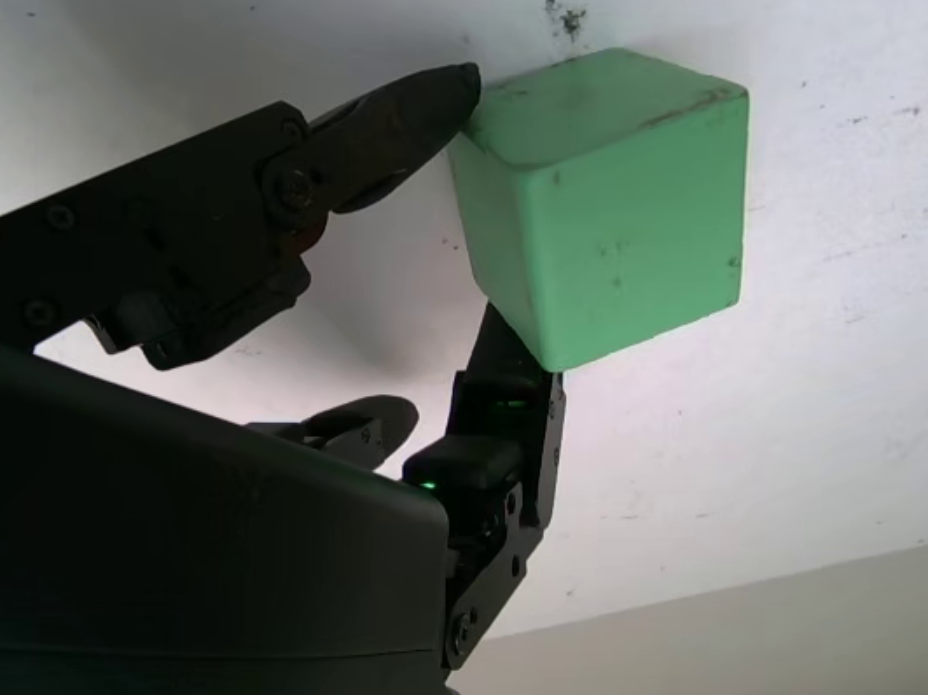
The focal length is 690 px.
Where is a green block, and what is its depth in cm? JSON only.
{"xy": [602, 165], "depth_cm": 12.2}
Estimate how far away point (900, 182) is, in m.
0.221
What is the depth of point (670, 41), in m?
0.168
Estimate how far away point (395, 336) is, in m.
0.246
